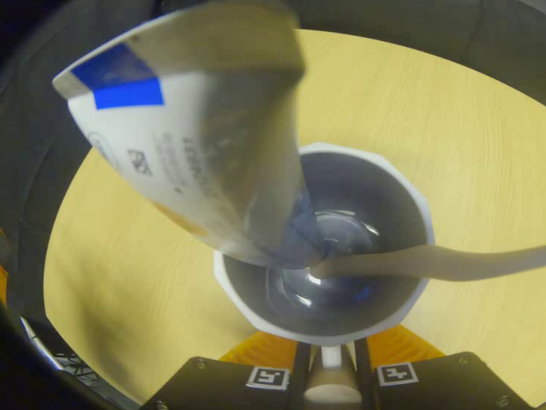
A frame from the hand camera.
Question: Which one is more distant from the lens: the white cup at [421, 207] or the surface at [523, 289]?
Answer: surface at [523, 289]

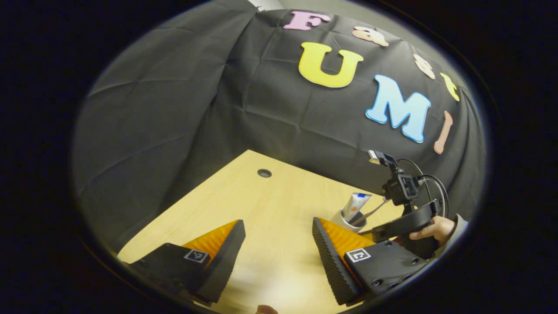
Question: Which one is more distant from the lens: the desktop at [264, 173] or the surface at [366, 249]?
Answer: desktop at [264, 173]

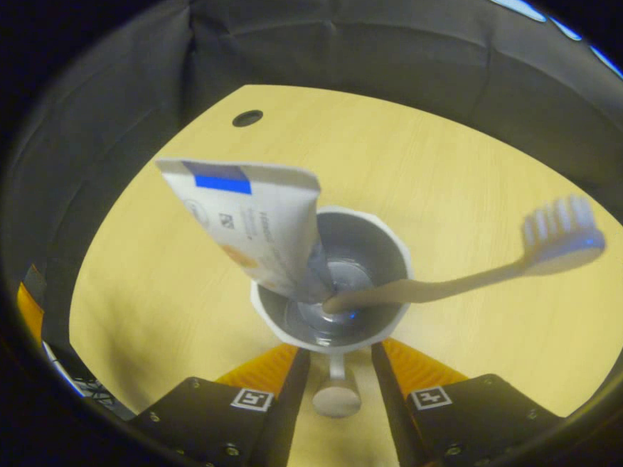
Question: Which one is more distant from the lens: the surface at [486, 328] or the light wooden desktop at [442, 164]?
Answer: light wooden desktop at [442, 164]

